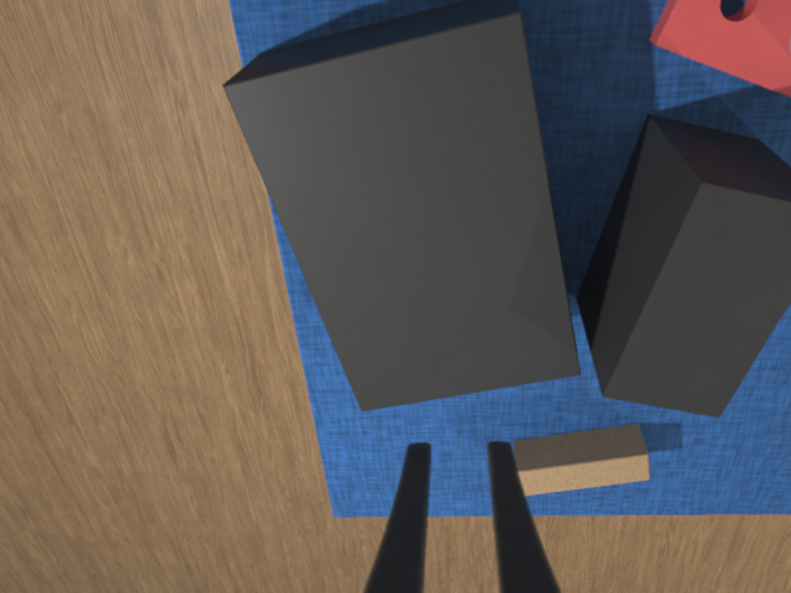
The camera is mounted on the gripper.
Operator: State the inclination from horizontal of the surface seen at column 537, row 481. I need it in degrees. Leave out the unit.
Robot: 0
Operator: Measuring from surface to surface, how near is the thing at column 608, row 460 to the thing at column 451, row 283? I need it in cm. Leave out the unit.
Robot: 11
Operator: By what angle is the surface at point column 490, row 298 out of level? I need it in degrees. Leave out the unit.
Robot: 0
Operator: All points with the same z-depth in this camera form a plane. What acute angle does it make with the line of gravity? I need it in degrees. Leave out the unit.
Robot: 56
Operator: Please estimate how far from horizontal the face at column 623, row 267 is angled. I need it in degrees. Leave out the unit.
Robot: 90
